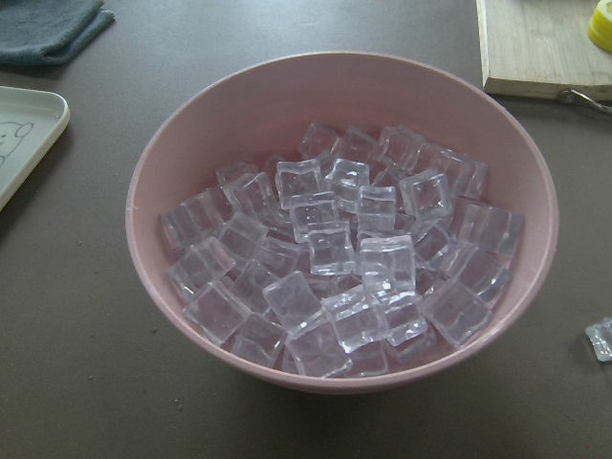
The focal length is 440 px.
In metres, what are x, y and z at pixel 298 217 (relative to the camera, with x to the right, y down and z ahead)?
(-0.004, -0.008, 0.253)

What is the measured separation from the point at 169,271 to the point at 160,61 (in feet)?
0.98

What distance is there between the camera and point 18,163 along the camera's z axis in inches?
14.28

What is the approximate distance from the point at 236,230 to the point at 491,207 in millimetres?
133

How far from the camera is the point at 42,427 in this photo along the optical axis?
24.9 cm

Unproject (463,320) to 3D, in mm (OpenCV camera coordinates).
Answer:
(71, 40, 202)

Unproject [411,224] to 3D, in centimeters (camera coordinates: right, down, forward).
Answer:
(5.9, -0.4, 25.0)

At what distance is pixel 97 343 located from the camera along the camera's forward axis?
0.28 metres

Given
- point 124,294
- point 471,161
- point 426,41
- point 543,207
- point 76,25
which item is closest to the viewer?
point 543,207

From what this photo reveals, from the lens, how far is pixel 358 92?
275 millimetres

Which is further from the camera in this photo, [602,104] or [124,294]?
[602,104]

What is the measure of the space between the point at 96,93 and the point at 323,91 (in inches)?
9.88

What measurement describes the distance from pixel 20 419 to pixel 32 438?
15 millimetres

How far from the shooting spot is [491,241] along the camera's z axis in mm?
219

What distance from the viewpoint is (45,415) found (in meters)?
0.25

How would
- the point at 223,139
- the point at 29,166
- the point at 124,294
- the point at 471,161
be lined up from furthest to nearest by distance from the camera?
the point at 29,166 > the point at 124,294 > the point at 223,139 > the point at 471,161

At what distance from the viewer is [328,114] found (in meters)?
0.29

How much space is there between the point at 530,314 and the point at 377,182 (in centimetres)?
12.6

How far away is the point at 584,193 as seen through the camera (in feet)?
1.06

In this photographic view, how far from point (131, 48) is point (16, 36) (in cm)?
12.4

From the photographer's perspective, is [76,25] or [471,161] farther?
[76,25]

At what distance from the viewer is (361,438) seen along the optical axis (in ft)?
0.78

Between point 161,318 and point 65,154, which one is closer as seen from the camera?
point 161,318
